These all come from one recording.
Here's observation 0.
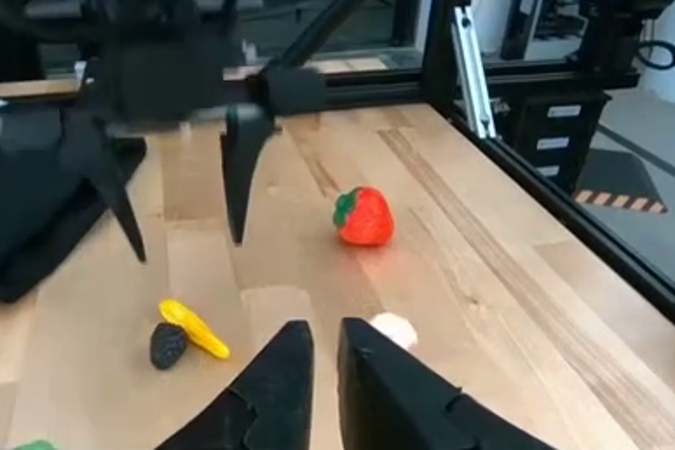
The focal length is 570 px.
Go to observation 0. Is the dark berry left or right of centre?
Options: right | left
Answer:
left
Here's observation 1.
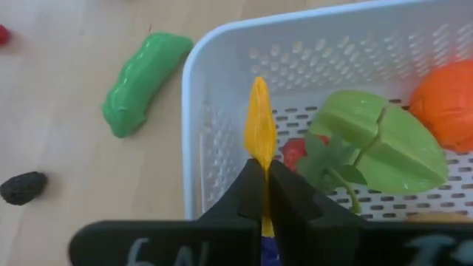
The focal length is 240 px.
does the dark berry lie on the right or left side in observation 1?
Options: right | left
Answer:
left
